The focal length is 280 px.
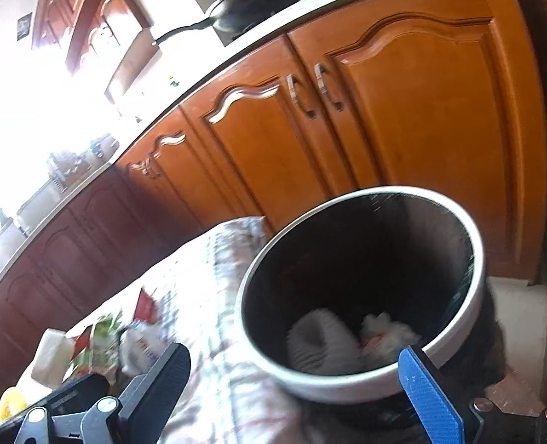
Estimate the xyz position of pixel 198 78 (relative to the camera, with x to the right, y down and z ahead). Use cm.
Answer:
(-21.0, -40.6, 70.3)

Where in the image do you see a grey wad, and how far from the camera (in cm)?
(318, 343), 25.7 cm

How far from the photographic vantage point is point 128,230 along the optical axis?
1525mm

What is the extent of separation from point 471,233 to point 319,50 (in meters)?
0.491

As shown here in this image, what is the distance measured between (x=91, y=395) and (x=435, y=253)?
0.317 meters

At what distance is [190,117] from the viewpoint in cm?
84.5

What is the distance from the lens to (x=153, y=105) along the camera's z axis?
181.5 cm

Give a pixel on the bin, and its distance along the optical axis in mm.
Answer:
(332, 390), 138 mm

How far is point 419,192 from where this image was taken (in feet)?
0.772

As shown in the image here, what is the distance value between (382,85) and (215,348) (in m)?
0.525

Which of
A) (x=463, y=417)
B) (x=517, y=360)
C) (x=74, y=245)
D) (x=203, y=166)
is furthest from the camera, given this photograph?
(x=74, y=245)

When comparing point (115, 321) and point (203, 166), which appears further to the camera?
point (203, 166)

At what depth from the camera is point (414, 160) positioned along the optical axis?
542 millimetres

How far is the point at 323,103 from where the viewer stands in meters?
0.580

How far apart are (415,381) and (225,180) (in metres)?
0.937

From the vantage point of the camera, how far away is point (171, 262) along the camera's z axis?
1.448 ft

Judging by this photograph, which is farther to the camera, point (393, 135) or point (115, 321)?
point (393, 135)

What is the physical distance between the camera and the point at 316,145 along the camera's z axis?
667mm

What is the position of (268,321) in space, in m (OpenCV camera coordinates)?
(-0.005, 0.090, 0.247)
